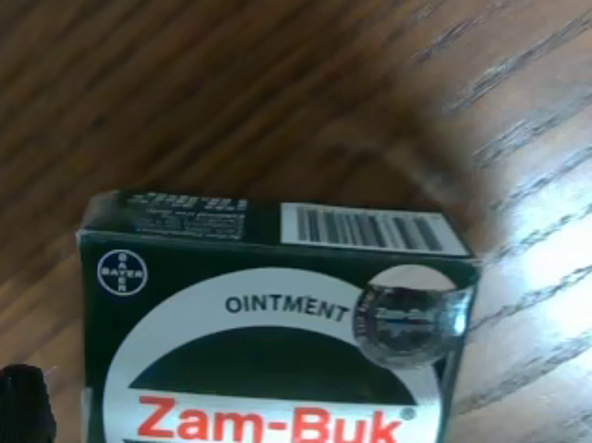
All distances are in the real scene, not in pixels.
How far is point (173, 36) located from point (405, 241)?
0.179 feet

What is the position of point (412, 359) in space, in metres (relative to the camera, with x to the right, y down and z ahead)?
(0.019, 0.022, 0.100)

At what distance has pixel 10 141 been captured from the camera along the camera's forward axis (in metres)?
0.12

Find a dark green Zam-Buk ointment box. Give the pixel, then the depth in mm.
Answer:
(275, 365), 100 mm

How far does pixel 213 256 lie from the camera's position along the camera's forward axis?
9.5 cm

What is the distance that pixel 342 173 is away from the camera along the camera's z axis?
117mm

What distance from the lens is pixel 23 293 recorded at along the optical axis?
12.8 centimetres

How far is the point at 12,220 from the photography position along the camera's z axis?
0.12m

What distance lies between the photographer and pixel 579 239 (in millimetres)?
120

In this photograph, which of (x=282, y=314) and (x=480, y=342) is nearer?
(x=282, y=314)

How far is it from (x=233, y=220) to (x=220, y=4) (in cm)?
3.8

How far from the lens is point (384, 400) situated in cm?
10.2

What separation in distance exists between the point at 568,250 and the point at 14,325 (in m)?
0.12

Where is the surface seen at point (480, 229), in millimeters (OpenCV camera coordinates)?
(37, 2, 120)

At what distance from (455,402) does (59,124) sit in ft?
0.33

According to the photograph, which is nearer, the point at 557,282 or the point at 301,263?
the point at 301,263

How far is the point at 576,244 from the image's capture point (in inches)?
4.76

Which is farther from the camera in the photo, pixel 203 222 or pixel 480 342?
pixel 480 342
